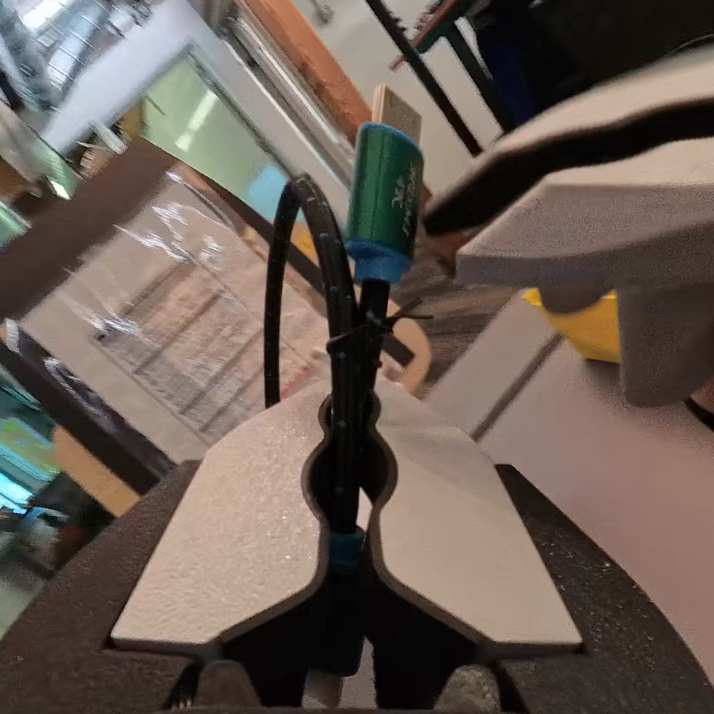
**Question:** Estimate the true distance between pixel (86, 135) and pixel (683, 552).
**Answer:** about 4.31 meters

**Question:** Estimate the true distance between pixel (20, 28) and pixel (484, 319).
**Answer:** about 2.71 meters

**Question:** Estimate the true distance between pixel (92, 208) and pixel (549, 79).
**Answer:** about 2.81 meters

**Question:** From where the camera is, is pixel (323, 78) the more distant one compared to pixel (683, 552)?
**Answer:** yes

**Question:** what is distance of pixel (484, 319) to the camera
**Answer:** about 2.56 meters

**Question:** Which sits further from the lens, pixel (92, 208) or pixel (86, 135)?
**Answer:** pixel (86, 135)

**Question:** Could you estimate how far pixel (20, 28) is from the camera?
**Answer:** about 2.57 meters

